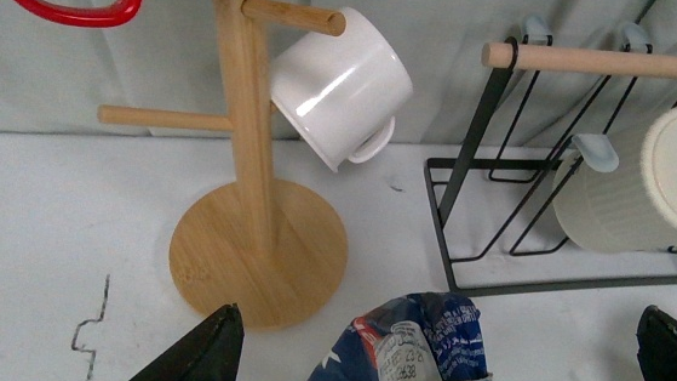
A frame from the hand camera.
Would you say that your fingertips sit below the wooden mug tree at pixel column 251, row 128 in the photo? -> yes
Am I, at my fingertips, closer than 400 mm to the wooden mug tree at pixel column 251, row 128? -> yes
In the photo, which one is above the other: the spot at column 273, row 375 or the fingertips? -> the fingertips
